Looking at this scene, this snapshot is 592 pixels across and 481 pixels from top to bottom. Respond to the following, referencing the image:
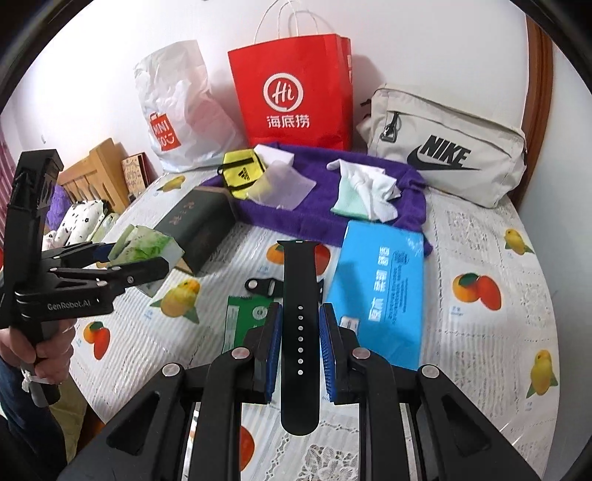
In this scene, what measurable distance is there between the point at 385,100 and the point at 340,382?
0.47 metres

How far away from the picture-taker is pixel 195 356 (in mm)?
212

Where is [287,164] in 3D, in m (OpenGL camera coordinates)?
(-0.024, 0.157, -0.389)

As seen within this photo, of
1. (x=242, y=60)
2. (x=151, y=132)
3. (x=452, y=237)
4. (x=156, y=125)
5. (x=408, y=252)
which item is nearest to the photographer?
(x=408, y=252)

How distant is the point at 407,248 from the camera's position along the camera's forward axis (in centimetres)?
21.0

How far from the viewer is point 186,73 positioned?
12.28 inches

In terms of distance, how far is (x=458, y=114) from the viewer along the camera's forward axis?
0.932 ft

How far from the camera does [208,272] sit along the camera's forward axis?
0.29 meters

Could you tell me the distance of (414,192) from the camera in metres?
0.31

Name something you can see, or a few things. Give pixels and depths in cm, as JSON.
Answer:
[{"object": "green sachet", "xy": [240, 325], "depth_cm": 23.5}, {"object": "black watch strap", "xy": [300, 281], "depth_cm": 13.6}, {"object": "yellow pouch", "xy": [242, 174], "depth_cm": 37.3}, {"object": "purple towel", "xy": [321, 177], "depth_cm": 41.0}, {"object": "blue tissue pack", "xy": [381, 288], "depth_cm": 18.4}]

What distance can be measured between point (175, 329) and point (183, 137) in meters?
0.40

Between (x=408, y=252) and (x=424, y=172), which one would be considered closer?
(x=408, y=252)

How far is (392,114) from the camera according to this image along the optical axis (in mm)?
349

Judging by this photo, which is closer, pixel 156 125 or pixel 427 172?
pixel 427 172

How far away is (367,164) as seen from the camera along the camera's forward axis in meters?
0.40

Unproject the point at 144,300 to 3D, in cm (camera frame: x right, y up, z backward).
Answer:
(-22.4, -7.0, -26.5)

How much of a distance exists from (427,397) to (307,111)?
46.0cm

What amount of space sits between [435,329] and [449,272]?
0.09m
